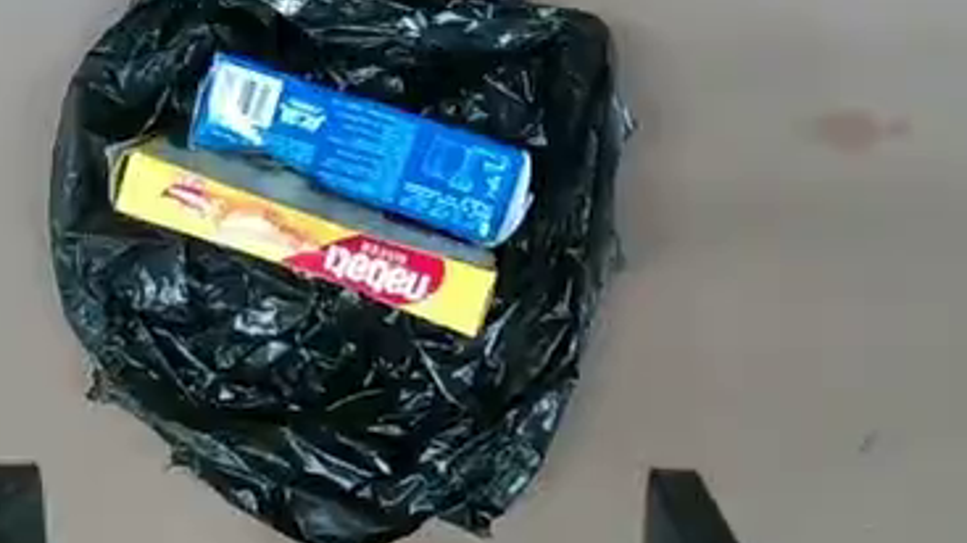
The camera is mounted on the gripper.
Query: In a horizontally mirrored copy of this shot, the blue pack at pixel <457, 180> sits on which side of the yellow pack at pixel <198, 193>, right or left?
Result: left
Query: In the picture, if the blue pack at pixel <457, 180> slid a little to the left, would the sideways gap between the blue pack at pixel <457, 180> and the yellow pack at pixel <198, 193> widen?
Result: no
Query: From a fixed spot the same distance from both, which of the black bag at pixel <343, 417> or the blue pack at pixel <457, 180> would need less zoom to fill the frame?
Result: the black bag
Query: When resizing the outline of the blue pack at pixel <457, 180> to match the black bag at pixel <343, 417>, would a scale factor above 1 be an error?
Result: no
